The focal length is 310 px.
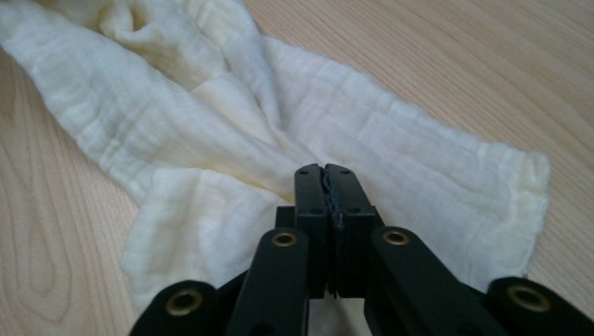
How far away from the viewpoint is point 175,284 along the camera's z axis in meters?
0.061

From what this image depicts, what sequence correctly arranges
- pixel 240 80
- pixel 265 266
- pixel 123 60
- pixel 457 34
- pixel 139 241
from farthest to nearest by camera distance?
1. pixel 457 34
2. pixel 240 80
3. pixel 123 60
4. pixel 139 241
5. pixel 265 266

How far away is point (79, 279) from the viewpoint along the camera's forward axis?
0.403 ft

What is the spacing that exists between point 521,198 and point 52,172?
21.5 cm

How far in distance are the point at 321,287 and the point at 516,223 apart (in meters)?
0.096

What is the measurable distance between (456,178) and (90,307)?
0.522 ft

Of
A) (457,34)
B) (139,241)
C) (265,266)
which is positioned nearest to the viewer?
(265,266)

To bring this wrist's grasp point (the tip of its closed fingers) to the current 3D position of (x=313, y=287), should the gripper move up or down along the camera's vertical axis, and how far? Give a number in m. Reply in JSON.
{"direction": "down", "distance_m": 0.023}

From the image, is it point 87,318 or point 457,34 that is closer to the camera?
point 87,318

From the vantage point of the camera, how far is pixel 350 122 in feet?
0.490

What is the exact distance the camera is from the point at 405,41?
172 mm

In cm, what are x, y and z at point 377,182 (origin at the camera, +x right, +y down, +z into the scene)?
(3.6, 0.7, 13.4)

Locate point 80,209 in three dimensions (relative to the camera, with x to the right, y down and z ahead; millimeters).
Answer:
(-98, 19, 137)

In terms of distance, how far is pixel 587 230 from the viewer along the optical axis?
0.121m

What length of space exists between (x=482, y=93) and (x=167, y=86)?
0.148 meters

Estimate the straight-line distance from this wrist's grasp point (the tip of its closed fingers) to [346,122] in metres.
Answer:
0.050

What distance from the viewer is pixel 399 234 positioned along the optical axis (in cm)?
7.1

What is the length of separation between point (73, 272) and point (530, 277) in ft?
0.590

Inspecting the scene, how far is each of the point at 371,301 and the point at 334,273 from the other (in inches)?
0.46

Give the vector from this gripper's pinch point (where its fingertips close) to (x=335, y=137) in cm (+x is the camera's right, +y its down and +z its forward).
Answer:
(1.0, -2.1, 3.3)

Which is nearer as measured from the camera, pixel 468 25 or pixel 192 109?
pixel 192 109

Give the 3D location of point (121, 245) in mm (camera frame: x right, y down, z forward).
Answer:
(-74, 33, 128)

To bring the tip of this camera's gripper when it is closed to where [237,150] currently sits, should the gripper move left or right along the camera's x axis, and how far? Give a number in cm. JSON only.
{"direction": "left", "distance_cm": 3.0}

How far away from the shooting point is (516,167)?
13.4 centimetres

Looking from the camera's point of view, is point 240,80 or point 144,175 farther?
point 240,80

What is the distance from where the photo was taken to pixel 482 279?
0.112 metres

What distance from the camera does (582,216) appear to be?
0.406ft
